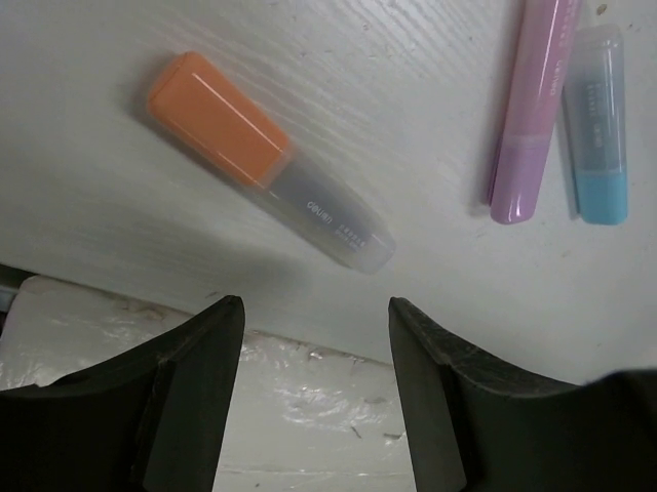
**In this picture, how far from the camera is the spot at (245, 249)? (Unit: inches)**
6.6 inches

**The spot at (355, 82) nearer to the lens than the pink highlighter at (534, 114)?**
yes

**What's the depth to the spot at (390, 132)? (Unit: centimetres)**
16.6 centimetres

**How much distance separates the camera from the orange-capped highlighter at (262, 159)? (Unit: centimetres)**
13.9 centimetres

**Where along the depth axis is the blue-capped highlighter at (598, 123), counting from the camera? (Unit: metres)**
0.199 metres

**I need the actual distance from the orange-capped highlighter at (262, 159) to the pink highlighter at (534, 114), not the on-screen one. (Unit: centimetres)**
12.2 centimetres

